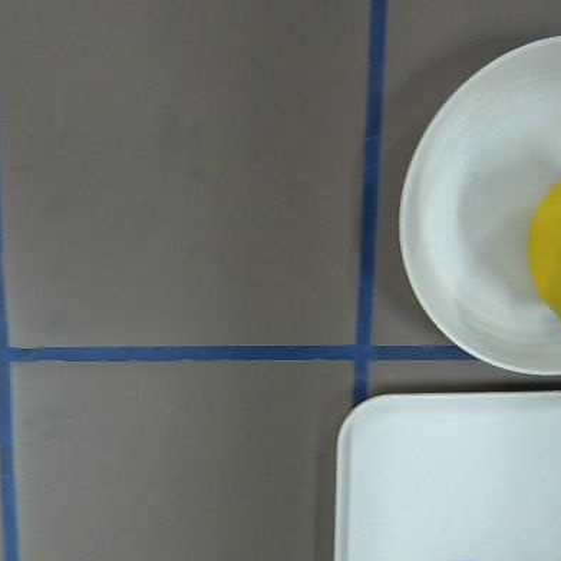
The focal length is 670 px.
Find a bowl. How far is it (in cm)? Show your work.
Pixel: (550, 111)
Endpoints: (520, 48), (520, 370)
Size in the image = 370 − 48 = 322 px
True size ≈ 19.2 cm
Distance = focal length × true size / size in the image = 670 × 19.2 / 322 = 40.0 cm
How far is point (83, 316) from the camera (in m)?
0.440
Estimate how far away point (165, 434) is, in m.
0.455
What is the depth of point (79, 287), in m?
0.436
